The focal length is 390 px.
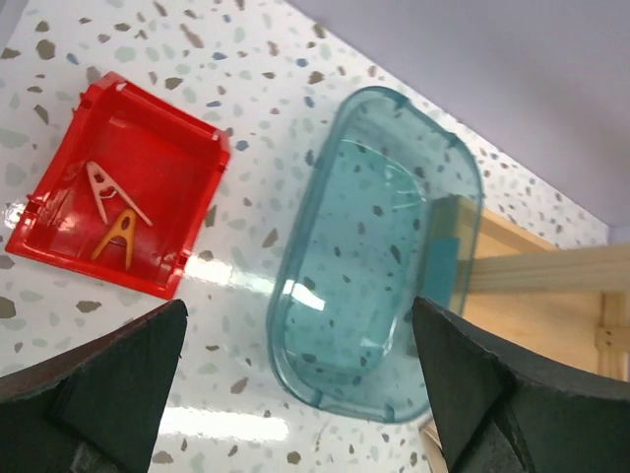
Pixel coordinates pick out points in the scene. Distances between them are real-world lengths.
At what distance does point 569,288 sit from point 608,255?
49 millimetres

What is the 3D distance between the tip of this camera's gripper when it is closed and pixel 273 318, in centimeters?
21.9

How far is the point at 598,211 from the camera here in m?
0.842

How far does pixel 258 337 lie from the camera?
0.434m

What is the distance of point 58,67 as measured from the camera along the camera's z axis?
35.3 cm

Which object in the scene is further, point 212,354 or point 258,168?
point 258,168

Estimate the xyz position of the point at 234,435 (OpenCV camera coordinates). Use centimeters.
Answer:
(-9.3, 21.1, 41.1)

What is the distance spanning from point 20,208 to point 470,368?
0.386 metres

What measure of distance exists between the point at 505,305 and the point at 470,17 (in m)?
0.456

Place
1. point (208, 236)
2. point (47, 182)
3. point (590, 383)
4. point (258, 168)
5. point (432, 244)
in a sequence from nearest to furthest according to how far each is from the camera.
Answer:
point (590, 383) → point (47, 182) → point (208, 236) → point (258, 168) → point (432, 244)

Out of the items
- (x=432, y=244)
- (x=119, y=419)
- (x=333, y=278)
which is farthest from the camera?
(x=432, y=244)

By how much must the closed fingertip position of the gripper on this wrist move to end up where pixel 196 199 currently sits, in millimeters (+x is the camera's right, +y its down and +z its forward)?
(-106, -61, 203)

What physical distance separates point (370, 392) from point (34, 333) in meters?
0.378

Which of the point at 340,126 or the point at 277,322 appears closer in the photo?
the point at 277,322

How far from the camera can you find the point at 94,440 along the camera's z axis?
0.279 ft

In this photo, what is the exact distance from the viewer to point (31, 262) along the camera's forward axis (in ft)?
1.090

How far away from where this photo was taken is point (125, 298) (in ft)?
1.207

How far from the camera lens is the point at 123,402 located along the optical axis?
0.098m

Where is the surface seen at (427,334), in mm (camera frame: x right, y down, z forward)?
(36, 32, 130)

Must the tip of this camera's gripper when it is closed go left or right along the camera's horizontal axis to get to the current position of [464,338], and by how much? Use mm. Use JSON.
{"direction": "right", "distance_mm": 45}

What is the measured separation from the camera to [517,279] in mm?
453

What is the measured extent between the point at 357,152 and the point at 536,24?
0.835 ft

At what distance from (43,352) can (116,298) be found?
0.071 metres

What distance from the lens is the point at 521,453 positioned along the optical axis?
72 mm

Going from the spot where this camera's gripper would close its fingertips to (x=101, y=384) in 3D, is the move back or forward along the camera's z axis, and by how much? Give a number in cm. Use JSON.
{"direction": "back", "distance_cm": 6.0}

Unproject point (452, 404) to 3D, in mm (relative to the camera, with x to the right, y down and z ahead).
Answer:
(37, 46, 107)

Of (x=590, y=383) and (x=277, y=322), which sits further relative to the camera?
(x=277, y=322)
